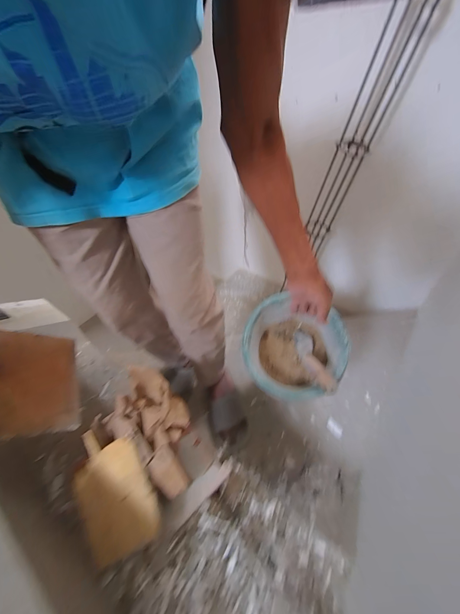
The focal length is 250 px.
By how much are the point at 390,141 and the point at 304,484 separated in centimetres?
104.9

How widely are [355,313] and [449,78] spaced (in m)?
0.699

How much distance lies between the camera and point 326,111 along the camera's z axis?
0.777 m

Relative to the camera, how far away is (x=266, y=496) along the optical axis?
1.656 feet

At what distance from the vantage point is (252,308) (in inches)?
50.31

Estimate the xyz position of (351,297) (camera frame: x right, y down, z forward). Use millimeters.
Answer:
(491, -38, 1018)

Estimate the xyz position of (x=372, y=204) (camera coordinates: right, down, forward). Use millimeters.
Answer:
(522, -374, 920)

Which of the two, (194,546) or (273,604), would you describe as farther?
(194,546)

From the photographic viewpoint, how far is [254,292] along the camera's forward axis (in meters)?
1.345

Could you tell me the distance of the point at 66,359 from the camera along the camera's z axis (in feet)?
1.744

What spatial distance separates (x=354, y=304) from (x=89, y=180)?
0.965m

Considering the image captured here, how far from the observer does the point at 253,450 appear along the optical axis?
2.334ft

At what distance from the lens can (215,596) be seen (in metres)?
0.364

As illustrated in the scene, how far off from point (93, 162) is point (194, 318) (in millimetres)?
288

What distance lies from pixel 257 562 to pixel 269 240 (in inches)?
47.65

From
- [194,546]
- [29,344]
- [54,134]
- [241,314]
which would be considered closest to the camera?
[54,134]

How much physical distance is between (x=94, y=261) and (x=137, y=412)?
1.026ft

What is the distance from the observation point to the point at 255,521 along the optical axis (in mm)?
466

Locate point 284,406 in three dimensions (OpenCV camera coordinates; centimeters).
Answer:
(16.9, 30.8, 78.2)

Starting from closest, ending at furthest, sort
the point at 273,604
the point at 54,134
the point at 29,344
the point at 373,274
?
the point at 54,134, the point at 273,604, the point at 29,344, the point at 373,274

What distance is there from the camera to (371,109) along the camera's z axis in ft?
2.172

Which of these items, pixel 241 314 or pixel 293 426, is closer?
pixel 293 426

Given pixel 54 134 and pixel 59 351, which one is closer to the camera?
pixel 54 134
